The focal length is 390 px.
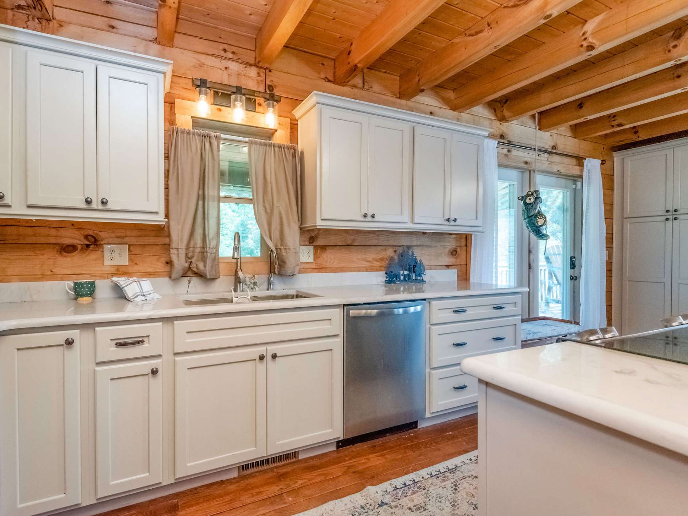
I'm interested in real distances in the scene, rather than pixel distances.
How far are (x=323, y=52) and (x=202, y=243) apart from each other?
5.47ft

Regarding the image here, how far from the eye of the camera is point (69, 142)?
6.18ft

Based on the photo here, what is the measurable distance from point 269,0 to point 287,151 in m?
0.88

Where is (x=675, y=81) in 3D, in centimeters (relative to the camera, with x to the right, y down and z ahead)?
(250, -133, 292)

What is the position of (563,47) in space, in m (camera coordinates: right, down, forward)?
(1.44, -1.37, 2.53)

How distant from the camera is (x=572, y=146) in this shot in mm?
4223

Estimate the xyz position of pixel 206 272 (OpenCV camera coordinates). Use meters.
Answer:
(-0.85, 0.09, 2.39)

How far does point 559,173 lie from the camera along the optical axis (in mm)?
4128

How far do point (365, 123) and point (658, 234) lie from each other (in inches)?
139

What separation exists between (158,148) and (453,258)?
256cm

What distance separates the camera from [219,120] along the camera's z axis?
8.33 feet

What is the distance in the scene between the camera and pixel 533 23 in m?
2.15

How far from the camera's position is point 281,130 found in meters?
2.75

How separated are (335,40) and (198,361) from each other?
2300 millimetres

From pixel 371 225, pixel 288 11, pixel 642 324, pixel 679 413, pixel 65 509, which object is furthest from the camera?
pixel 642 324

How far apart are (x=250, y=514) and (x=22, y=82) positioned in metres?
2.28

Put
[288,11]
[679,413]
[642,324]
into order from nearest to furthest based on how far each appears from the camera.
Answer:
[679,413]
[288,11]
[642,324]

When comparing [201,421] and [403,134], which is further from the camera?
[403,134]

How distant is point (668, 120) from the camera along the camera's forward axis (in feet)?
12.7

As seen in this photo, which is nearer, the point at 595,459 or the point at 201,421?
the point at 595,459

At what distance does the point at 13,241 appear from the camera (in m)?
2.02

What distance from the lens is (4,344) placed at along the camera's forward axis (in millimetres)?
1551

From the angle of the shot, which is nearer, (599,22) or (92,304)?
(92,304)
